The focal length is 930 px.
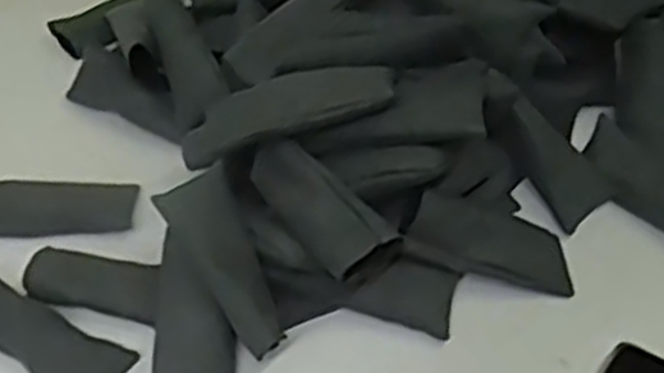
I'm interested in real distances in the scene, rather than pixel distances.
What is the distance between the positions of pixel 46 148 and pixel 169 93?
8.8 centimetres

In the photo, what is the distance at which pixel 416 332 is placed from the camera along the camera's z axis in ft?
1.627

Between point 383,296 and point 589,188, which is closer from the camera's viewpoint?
point 383,296

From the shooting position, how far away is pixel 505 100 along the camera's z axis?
536 millimetres

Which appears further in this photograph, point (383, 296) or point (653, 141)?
point (653, 141)

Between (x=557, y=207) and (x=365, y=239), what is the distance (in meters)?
0.150

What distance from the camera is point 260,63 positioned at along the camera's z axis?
21.42 inches

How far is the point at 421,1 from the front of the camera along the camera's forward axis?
20.31 inches

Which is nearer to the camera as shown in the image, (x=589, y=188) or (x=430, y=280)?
(x=430, y=280)

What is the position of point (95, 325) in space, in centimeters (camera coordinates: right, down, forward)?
(-12.6, 7.4, 50.2)

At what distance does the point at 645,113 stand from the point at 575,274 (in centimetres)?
12.2

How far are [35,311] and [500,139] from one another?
0.917 feet

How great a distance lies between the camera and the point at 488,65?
0.537 metres

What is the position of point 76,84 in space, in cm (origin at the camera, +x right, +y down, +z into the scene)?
(-17.2, -6.8, 62.8)

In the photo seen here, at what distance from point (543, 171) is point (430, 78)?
95 mm

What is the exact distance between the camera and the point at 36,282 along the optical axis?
0.512 meters

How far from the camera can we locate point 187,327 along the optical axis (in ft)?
1.559

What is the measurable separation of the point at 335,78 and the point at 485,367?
0.171 m

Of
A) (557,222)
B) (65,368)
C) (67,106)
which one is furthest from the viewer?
(67,106)

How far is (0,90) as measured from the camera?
2.114 ft

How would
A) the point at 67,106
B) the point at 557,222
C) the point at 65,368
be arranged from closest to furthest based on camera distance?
the point at 65,368
the point at 557,222
the point at 67,106

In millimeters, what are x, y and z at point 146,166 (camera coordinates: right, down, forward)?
(-117, -13, 589)

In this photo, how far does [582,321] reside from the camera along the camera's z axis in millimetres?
509
